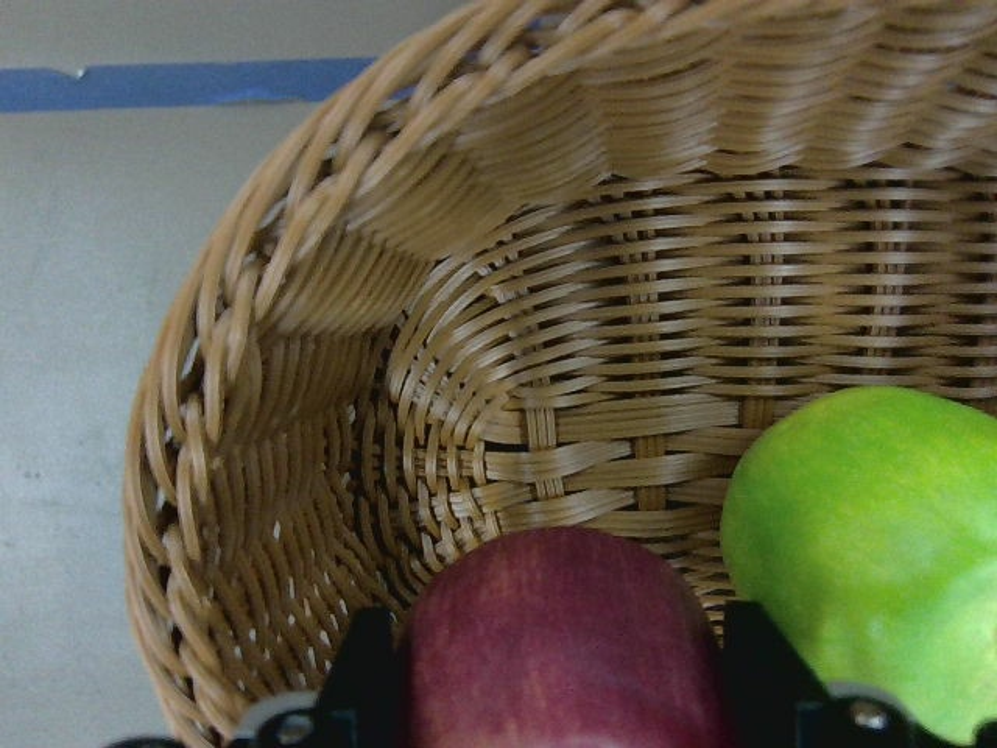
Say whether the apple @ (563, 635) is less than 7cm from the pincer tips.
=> yes
